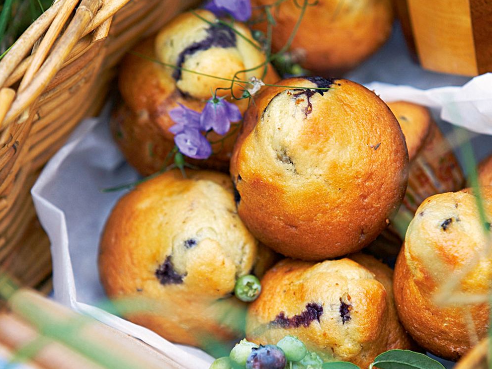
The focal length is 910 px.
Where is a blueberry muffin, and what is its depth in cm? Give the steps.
Position in the image: (318, 167)
Endpoints: (300, 258), (335, 79)
Size in the image = √((335 − 300)² + (258 − 79)²) = 182 px
Physical size ≈ 7.3 cm
Distance from the camera = focal length × physical size / size in the image = 910 × 7.3 / 182 = 36.5 cm
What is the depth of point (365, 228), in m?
0.375
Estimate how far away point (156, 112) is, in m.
0.425
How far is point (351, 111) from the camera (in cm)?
36.3
